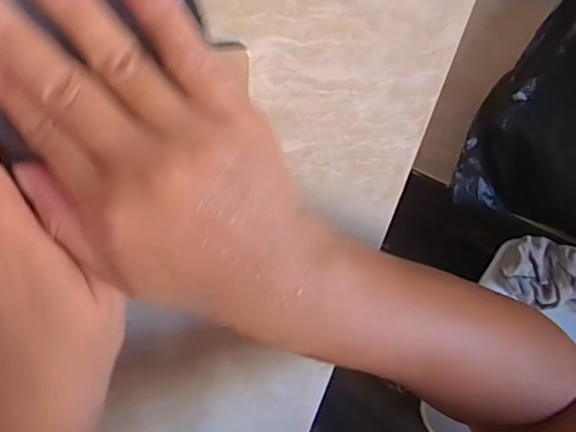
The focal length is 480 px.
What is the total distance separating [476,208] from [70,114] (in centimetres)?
100.5

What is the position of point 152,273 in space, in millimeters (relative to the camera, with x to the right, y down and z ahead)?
(-49, 21, 173)

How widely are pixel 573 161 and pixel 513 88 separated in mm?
160

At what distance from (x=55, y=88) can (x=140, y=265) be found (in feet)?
0.22

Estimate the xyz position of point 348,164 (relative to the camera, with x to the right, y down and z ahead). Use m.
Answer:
(0.033, -0.029, 0.272)

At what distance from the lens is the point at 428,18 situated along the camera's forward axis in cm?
22.2

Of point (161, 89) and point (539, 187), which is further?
point (539, 187)

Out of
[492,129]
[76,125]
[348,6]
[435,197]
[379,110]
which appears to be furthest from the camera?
[435,197]

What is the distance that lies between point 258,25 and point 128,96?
0.227 ft

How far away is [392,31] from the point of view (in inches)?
8.70

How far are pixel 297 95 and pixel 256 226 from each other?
0.267 ft

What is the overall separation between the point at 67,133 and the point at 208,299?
0.08 meters

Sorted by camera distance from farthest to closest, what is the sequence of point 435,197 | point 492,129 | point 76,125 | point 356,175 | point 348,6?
point 435,197 → point 492,129 → point 356,175 → point 348,6 → point 76,125

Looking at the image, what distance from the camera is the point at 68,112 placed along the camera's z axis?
156 mm

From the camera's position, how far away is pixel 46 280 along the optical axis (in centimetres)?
17.6

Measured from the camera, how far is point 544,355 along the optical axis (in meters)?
0.28

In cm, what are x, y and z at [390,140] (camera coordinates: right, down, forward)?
(5.6, -4.2, 27.0)

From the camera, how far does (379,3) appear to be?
21.0 centimetres

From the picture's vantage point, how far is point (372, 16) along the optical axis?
0.21 m

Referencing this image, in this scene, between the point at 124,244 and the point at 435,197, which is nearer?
the point at 124,244

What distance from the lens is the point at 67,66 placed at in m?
0.15

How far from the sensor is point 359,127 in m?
0.26

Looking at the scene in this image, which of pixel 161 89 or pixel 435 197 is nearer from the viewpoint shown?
pixel 161 89
